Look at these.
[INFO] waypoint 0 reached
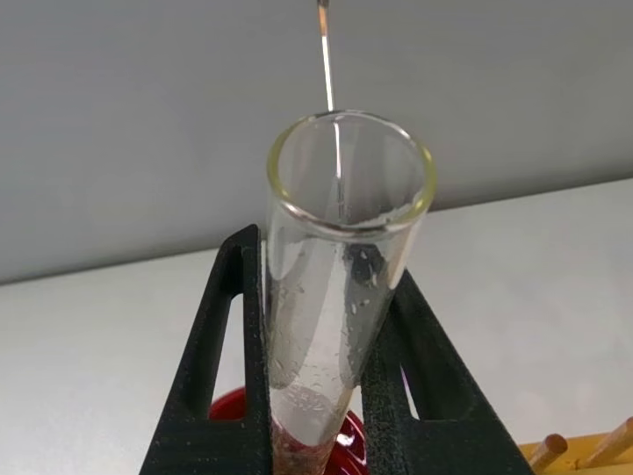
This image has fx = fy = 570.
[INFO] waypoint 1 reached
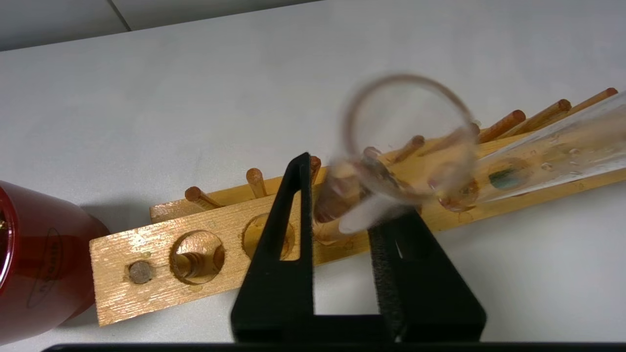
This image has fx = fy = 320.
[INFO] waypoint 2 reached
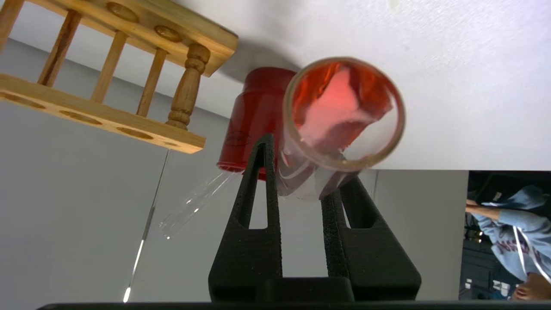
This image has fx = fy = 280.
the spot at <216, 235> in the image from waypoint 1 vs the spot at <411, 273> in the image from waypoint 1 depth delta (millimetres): 55
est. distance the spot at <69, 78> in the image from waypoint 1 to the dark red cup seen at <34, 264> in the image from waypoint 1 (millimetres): 172
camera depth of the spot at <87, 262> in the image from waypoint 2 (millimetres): 339
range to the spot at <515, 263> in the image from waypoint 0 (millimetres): 349
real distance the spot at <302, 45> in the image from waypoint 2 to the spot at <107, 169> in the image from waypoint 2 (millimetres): 295
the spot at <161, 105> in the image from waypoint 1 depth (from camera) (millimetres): 241
